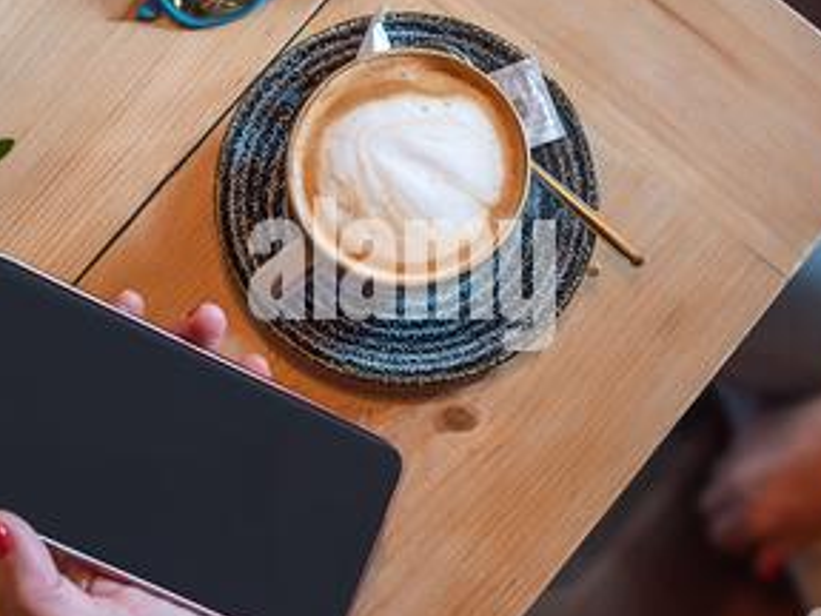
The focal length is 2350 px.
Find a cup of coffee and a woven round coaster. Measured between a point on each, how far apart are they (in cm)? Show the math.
Cup of coffee: at (409, 166), depth ≈ 84.7 cm
Woven round coaster: at (434, 312), depth ≈ 87.3 cm
Difference in the image plane ≈ 5.3 cm
Depth difference = 87.3 − 84.7 = 2.6 cm
Total distance = √(difference in the image plane² + depth difference²) = √(5.3² + 2.6²) = 5.9 cm
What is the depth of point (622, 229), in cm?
89.2
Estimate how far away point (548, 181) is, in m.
0.88
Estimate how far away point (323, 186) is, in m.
0.85
